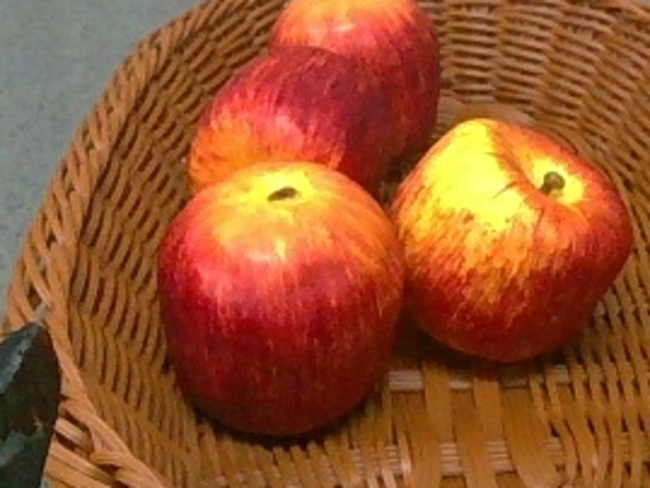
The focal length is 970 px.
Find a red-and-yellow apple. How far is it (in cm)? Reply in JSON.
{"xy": [281, 262], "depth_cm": 23.7}
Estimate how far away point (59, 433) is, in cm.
19.6
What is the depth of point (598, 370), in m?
0.29
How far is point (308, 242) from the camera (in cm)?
24.1
